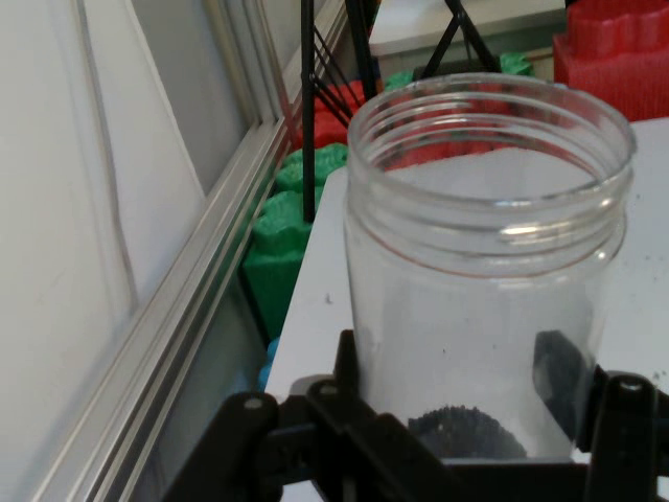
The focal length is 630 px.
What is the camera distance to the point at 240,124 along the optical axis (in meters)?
1.102

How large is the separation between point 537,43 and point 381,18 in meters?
0.382

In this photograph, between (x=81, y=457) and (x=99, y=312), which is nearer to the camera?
(x=81, y=457)

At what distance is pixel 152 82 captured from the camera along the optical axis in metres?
0.820

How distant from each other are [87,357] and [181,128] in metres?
0.377

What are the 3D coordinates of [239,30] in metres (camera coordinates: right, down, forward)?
(-0.156, -0.364, 1.048)

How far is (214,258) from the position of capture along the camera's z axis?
758 mm

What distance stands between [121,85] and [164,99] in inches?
4.04

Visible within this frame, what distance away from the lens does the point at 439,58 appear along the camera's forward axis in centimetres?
90.8

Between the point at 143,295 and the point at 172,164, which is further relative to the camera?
the point at 172,164

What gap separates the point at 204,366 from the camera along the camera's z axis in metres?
0.870

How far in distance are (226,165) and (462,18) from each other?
417mm

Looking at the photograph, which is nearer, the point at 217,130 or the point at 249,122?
the point at 217,130

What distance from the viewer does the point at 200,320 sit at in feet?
2.301

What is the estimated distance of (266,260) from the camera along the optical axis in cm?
86.4

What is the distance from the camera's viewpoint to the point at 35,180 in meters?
0.597

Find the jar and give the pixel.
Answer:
[487, 261]

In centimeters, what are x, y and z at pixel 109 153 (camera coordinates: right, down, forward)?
(-25.0, -10.9, 70.6)
